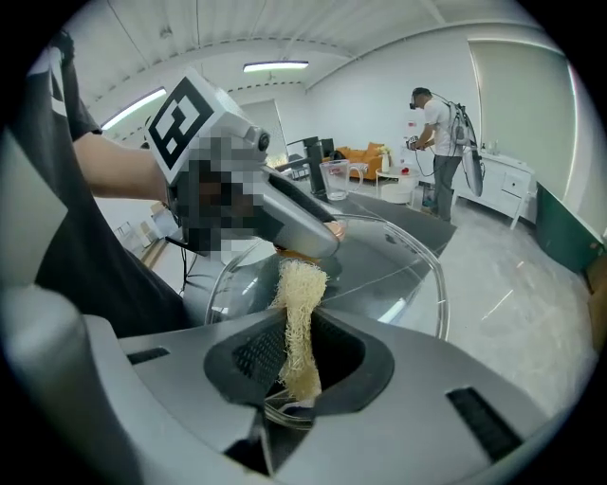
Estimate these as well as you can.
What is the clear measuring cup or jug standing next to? It is next to a tall black cylindrical object.
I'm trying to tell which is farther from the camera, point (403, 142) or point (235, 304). point (403, 142)
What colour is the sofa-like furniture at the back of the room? It is orange.
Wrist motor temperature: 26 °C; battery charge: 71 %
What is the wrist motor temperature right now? 26 °C
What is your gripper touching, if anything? A pale, fibrous strip, like a loofah
